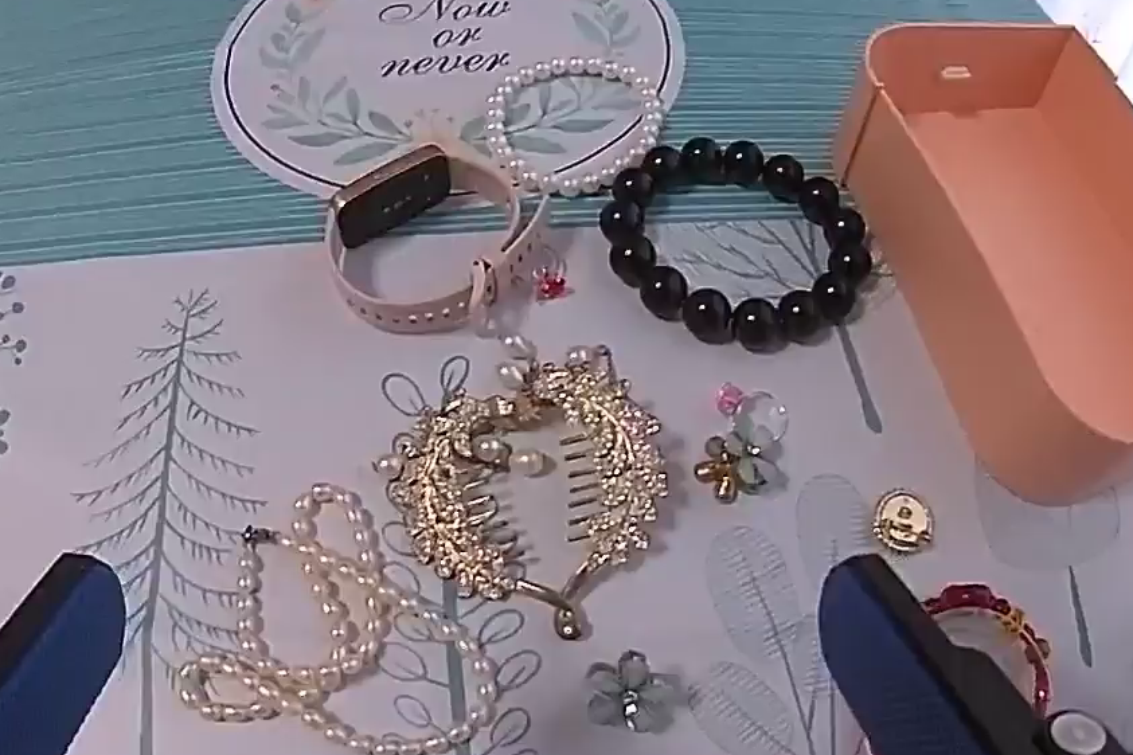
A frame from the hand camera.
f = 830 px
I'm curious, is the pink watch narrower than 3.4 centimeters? no
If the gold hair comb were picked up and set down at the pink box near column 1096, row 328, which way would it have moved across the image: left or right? right
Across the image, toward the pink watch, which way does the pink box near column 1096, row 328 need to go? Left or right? left
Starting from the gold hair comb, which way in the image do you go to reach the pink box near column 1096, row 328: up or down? up
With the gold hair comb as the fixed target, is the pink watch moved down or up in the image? down
